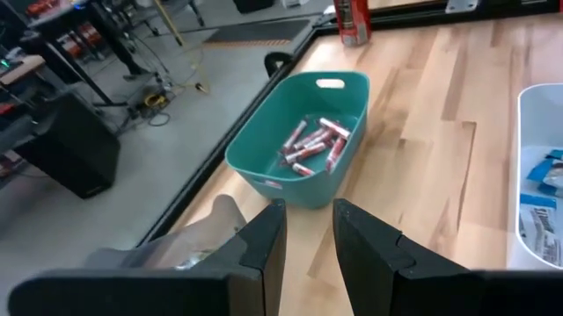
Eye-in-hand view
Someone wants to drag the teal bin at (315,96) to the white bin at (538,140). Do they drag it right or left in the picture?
right

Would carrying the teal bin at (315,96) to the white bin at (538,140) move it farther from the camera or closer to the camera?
closer

